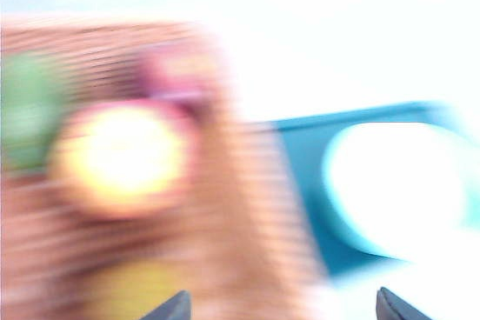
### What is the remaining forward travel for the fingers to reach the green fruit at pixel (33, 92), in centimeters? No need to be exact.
Approx. 14 centimeters.

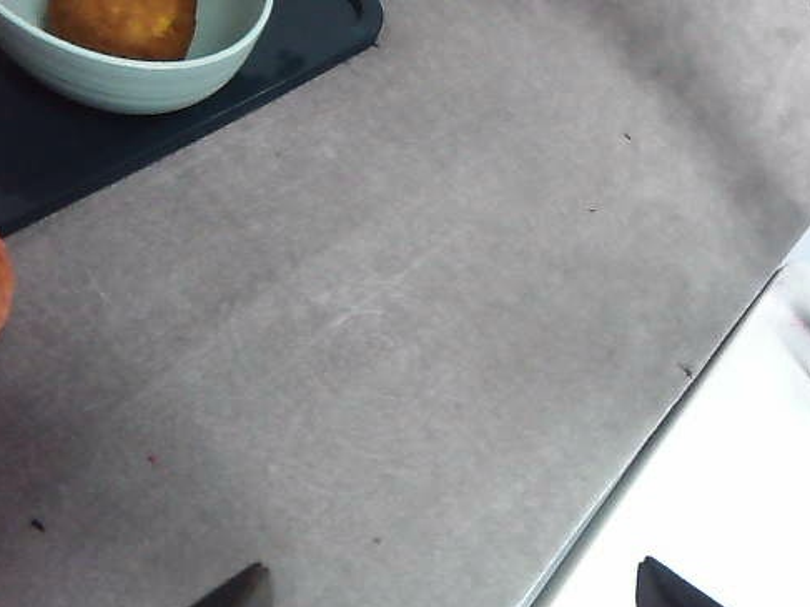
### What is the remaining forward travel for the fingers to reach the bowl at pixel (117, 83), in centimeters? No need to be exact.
Approx. 21 centimeters.

